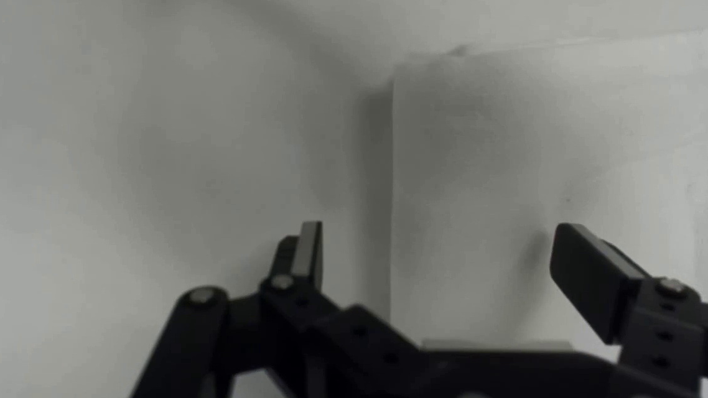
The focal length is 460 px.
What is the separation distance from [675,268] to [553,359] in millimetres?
164

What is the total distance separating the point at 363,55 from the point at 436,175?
58 mm

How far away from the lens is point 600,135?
0.199m

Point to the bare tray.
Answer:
(108, 245)

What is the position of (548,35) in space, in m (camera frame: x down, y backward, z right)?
(-0.067, -0.187, 0.080)

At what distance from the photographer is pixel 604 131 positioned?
0.652ft

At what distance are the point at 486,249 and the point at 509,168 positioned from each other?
0.124 feet

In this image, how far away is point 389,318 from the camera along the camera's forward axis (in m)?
0.203

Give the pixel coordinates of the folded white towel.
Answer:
(481,146)

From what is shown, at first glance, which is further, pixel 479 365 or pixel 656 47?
pixel 656 47

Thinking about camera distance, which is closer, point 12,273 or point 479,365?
point 479,365

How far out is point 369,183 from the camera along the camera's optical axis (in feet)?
0.609

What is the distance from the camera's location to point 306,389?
0.360 feet

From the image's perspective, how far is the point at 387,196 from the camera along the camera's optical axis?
18.9cm

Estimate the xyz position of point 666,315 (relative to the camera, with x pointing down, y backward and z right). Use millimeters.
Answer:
(26, -102, 69)

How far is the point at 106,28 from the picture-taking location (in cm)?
15.1

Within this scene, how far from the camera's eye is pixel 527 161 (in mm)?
198

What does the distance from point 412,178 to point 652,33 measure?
0.122 m

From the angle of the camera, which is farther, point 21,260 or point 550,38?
point 550,38
